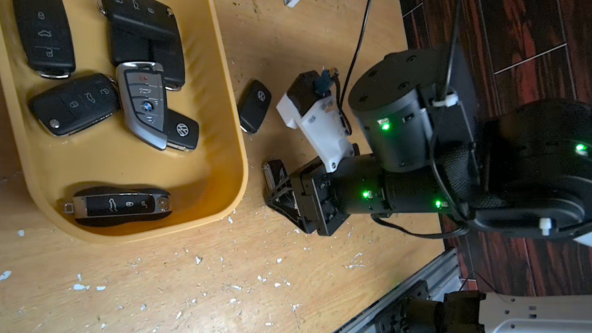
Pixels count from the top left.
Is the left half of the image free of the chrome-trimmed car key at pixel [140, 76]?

no

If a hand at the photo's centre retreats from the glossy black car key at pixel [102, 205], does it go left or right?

right

